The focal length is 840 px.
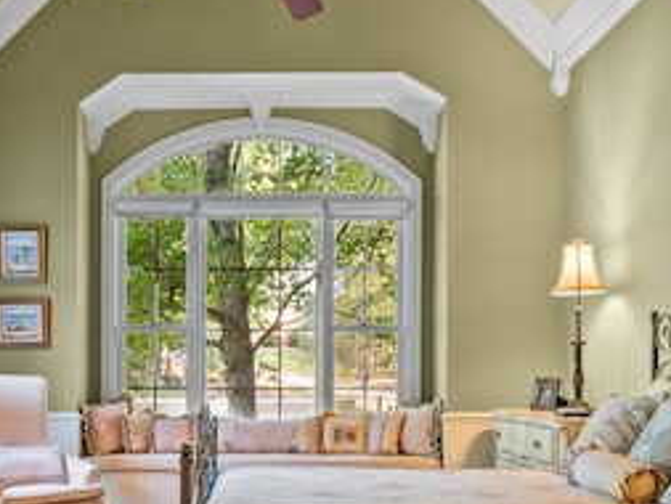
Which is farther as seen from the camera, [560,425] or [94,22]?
[94,22]

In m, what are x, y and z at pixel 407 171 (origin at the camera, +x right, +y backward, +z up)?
(0.50, -6.29, 0.56)

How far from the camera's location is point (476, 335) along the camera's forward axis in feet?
18.7

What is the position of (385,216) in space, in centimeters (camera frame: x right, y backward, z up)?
(35, -627, 24)

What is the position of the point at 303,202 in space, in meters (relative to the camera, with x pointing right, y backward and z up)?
(-0.25, -6.21, 0.34)

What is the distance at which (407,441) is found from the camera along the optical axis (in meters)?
5.65

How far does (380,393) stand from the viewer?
20.2 ft

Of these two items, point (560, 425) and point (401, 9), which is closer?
point (560, 425)

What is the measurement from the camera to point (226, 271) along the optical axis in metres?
6.13

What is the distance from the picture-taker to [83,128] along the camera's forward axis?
5.87m

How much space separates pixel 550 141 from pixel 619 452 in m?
3.08

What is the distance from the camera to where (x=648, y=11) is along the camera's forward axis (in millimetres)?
4666

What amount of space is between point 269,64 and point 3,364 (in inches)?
106

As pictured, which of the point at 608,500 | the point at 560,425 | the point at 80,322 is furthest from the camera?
the point at 80,322

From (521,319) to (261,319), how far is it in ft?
5.97

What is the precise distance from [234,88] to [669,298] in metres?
3.19

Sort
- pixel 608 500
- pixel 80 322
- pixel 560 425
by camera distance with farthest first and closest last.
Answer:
pixel 80 322
pixel 560 425
pixel 608 500

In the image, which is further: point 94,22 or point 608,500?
point 94,22

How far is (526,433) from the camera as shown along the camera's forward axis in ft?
15.0

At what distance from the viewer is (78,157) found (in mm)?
5661

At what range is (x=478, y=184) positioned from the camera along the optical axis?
5823mm

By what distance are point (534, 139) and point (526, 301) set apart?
42.2 inches

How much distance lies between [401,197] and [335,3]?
1.40m
